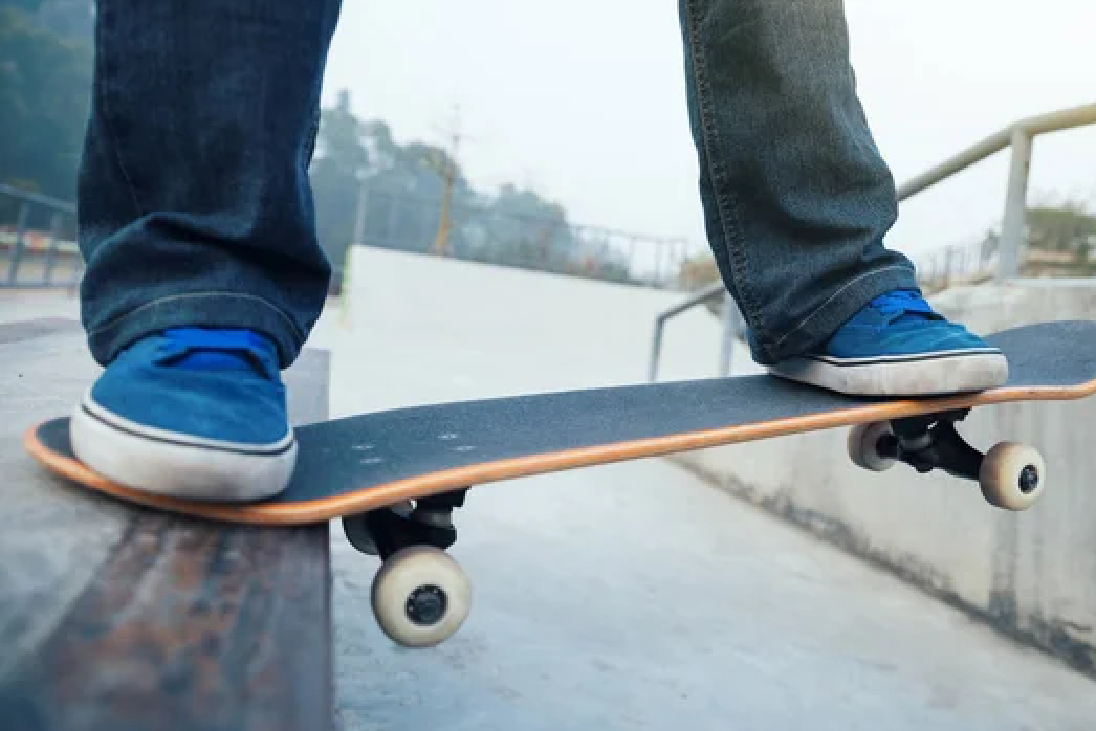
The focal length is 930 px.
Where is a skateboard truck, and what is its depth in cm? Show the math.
Location: (950, 455)
Edges: (851, 430), (1042, 480)
Span in pixels = √((1042 − 851)² + (480 − 430)²) = 197 px
Physical span ≈ 16.6 cm
Distance from the camera = focal length × physical span ÷ span in pixels = 930 × 16.6 ÷ 197 = 78.4 cm
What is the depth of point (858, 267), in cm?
73.7
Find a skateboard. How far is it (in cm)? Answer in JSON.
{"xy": [596, 430], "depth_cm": 64.2}
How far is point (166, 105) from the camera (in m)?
0.537
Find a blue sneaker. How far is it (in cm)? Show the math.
Location: (900, 352)
Edges: (770, 367), (1000, 352)
Span in pixels = √((1000 − 770)² + (367 − 352)²) = 230 px
Physical span ≈ 17.3 cm
Distance from the camera = focal length × physical span ÷ span in pixels = 930 × 17.3 ÷ 230 = 70.0 cm
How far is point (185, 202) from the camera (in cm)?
54.9
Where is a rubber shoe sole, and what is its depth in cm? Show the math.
Location: (900, 373)
Edges: (774, 373), (1006, 371)
Span in pixels = √((1006 − 774)² + (373 − 371)²) = 232 px
Physical span ≈ 17.2 cm
Distance from the camera = focal length × physical span ÷ span in pixels = 930 × 17.2 ÷ 232 = 68.9 cm
